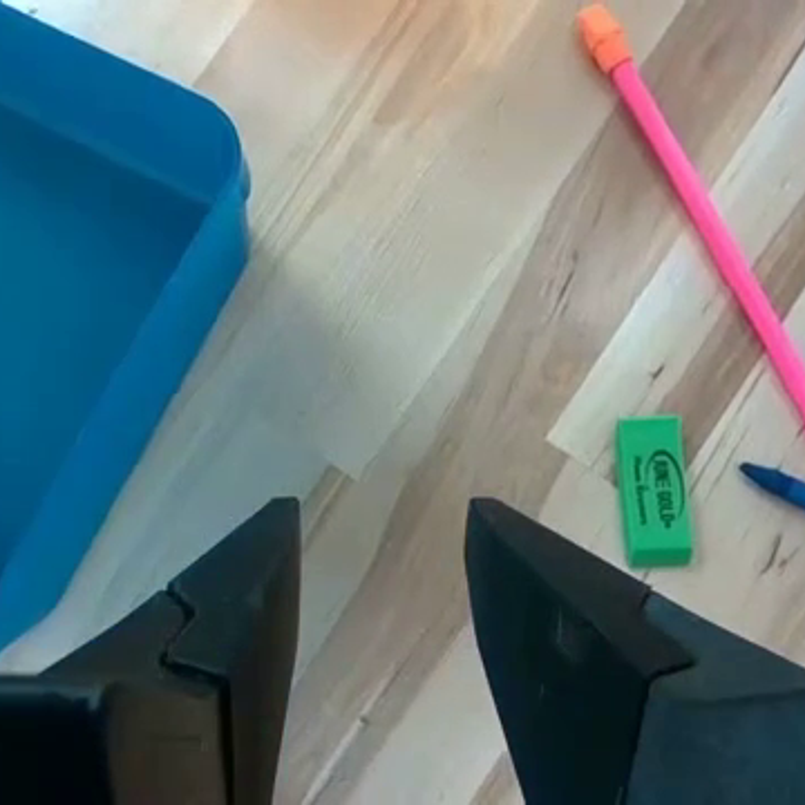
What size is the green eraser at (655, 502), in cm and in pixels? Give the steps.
Physical size ≈ 4.8 cm
Edge pixels: (646, 417), (662, 565)
Size in pixels = sqrt((662 - 646)^2 + (565 - 417)^2) = 149 px
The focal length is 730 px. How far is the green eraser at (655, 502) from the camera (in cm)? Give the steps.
Depth = focal length * physical size / size in pixels = 730 * 4.8 / 149 = 23.5 cm
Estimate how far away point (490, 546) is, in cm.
9.1
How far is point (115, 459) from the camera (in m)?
0.229
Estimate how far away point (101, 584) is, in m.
0.247
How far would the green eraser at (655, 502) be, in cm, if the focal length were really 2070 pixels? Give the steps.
Depth = focal length * physical size / size in pixels = 2070 * 4.8 / 149 = 66.7 cm
